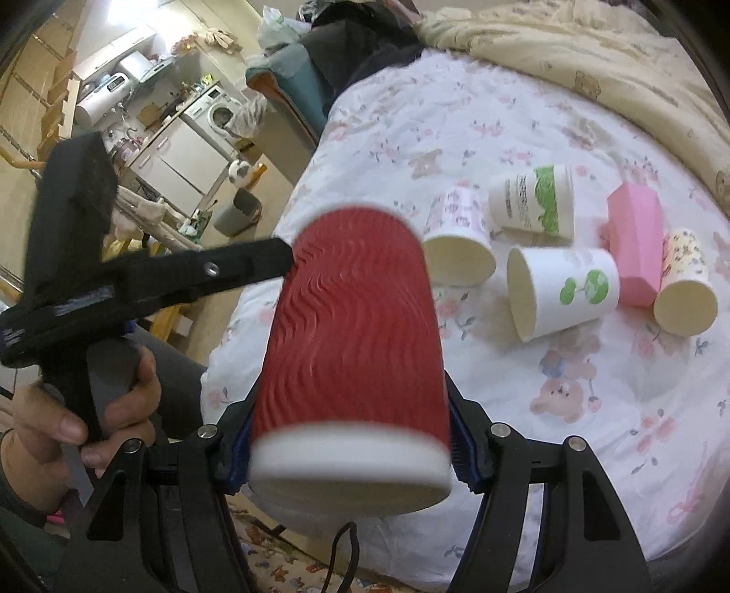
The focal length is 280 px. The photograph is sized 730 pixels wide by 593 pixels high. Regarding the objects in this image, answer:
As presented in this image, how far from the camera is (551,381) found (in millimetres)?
168

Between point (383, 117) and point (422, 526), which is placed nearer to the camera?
point (422, 526)

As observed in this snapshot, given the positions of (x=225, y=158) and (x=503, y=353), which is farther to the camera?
(x=225, y=158)

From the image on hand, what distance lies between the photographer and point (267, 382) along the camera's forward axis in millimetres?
81

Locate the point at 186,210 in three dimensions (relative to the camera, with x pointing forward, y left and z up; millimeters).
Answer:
(2033, 1451, 811)

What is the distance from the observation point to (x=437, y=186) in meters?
0.313

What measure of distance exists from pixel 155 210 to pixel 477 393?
5.018 ft

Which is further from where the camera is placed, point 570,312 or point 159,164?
point 159,164

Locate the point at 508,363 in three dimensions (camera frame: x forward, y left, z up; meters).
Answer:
(0.194, -0.122, -0.048)

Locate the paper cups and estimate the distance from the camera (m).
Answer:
(561, 292), 0.145 m

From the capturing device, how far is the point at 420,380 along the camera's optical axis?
0.077 meters

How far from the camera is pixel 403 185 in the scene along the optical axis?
33.9cm

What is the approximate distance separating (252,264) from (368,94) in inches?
23.90

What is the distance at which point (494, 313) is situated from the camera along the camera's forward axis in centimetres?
22.0

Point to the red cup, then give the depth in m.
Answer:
[354,347], 0.077 m

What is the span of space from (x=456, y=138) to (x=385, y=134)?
127mm

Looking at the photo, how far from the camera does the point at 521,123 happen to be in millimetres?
298

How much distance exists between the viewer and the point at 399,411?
6.8cm
